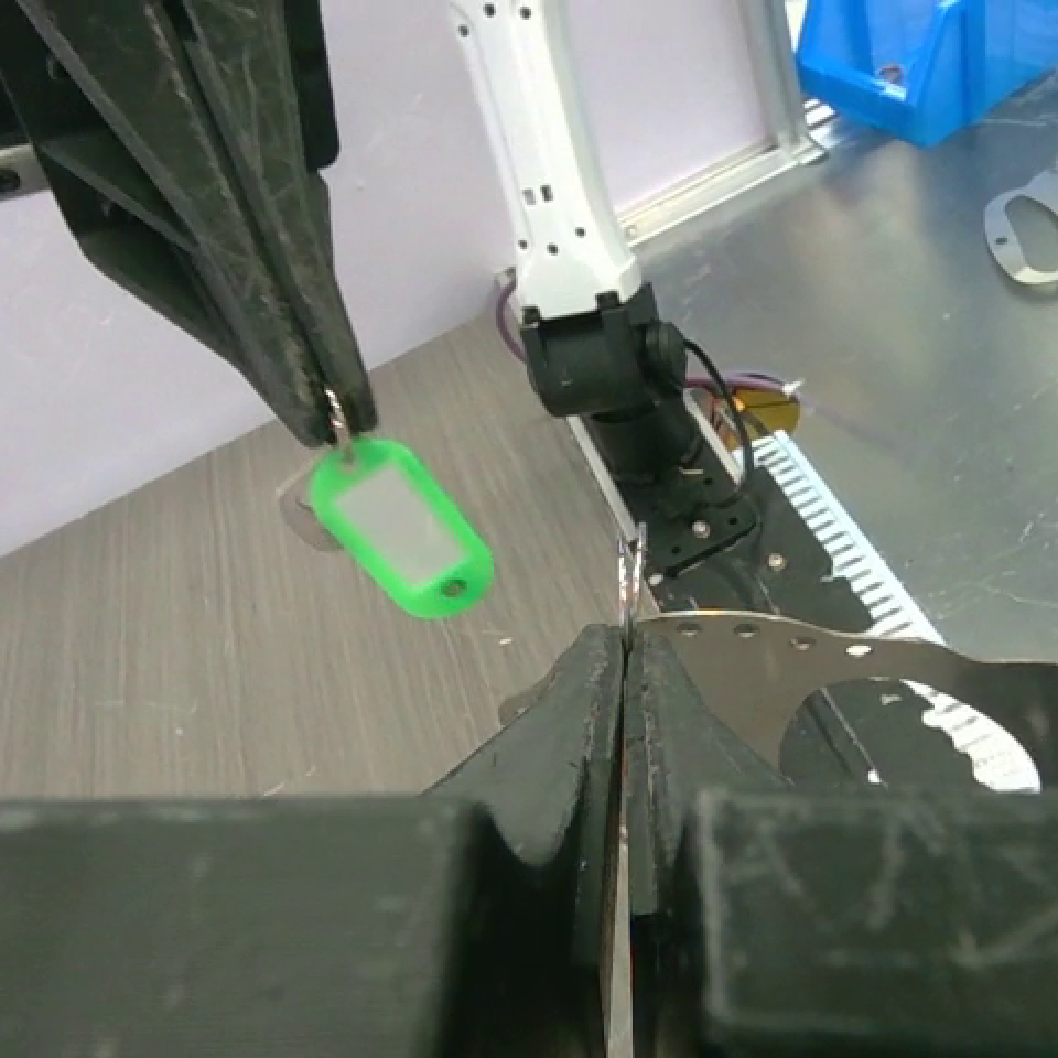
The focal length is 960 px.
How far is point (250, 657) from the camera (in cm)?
67.1
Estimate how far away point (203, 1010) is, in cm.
3.0
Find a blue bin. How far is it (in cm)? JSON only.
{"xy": [929, 60], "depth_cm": 73.1}
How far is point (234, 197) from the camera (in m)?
0.15
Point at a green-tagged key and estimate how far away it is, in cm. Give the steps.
Location: (384, 508)
Opposite edges: (334, 452), (473, 605)
Size in pixels = sqrt((473 - 334)^2 + (605 - 452)^2) = 207 px
Actual size: about 4.0 cm
Distance = focal length * actual size / size in pixels = 960 * 4.0 / 207 = 18.6 cm
